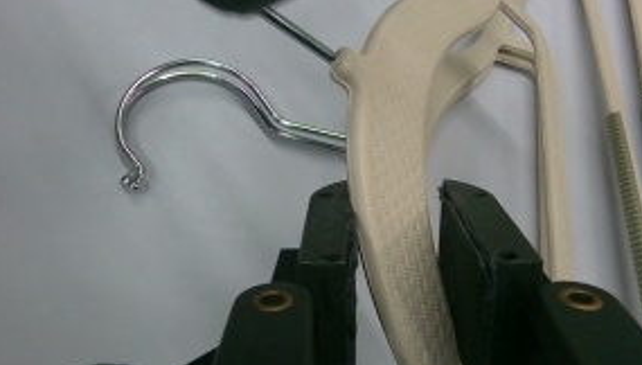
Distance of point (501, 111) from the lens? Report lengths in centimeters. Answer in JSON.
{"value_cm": 19.4}
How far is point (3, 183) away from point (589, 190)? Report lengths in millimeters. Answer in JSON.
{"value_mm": 195}
